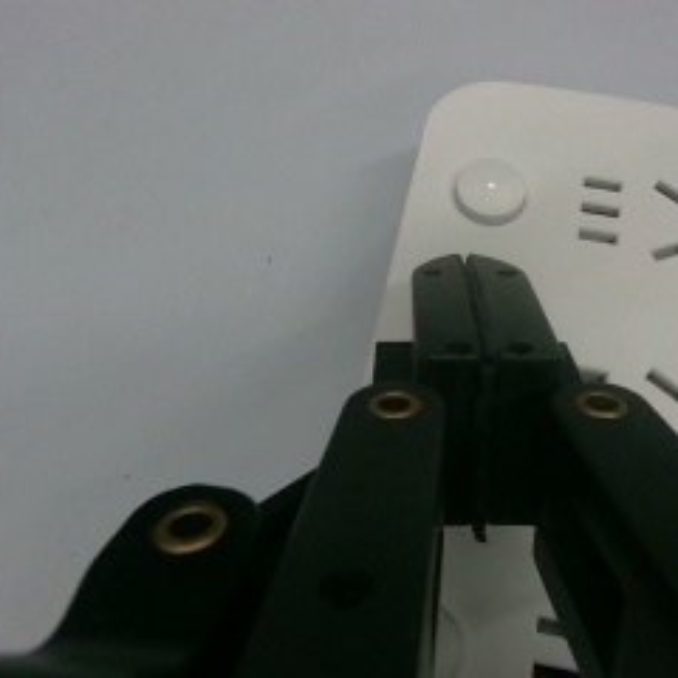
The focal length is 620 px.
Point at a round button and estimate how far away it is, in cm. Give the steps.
Location: (490, 190)
Edges: (456, 192), (526, 192)
Size in the image = 526 - 456 = 70 px
True size ≈ 1.5 cm
Depth = focal length * true size / size in the image = 620 * 1.5 / 70 = 13.3 cm
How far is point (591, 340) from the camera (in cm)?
11.5
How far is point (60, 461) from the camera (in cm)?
13.4
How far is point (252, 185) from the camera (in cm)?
16.4
